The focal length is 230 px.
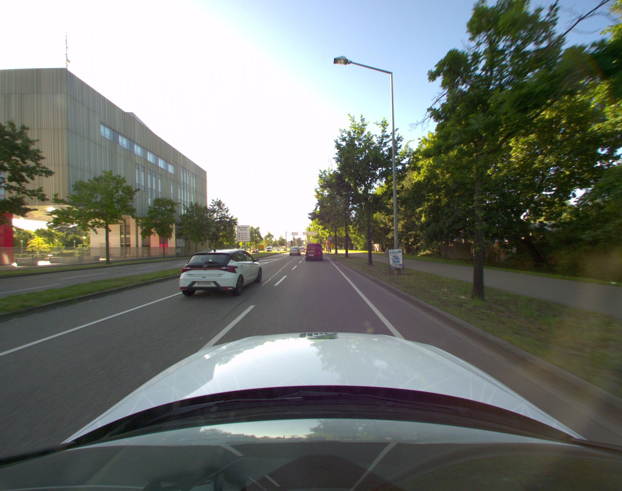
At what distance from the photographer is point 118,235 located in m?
49.3

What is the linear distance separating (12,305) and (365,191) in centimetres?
1518

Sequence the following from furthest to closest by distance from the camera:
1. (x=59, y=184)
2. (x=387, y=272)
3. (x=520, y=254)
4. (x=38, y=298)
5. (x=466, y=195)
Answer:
(x=59, y=184), (x=520, y=254), (x=466, y=195), (x=387, y=272), (x=38, y=298)

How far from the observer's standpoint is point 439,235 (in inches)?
688

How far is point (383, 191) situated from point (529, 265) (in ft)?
36.1

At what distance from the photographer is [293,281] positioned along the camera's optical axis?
33.1ft

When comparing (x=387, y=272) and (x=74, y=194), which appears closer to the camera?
(x=387, y=272)

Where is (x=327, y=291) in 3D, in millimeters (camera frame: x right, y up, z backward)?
(407, -1547, -7618)

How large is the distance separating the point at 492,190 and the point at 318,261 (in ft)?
44.6

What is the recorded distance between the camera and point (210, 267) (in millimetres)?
6180

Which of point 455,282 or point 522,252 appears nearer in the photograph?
point 455,282

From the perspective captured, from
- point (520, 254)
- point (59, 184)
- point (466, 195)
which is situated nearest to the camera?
point (466, 195)

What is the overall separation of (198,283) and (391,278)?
6755mm

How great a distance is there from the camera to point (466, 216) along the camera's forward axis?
1280cm

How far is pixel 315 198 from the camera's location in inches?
1360

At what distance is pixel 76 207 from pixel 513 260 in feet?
132

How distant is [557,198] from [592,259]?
3.83 m

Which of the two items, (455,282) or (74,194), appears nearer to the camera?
(455,282)

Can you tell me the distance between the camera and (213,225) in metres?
52.8

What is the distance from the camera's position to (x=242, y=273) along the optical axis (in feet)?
24.5

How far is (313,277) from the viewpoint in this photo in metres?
11.1

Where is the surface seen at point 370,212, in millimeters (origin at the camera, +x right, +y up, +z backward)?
(4453, 2542, -18753)

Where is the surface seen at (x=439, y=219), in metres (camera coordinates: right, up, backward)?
(9.07, 1.80, -17.01)
